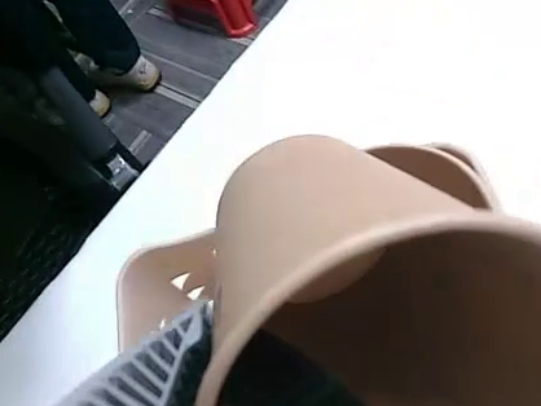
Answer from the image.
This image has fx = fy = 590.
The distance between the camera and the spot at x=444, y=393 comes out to 5 in.
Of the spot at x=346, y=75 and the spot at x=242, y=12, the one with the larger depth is the spot at x=242, y=12.
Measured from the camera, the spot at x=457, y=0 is 16 in away.
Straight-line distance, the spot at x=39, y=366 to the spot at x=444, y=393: 13 in.
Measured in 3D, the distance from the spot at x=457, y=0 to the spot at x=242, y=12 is 44 in.
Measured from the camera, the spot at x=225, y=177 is 16 in away.
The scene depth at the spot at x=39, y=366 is 15 in.
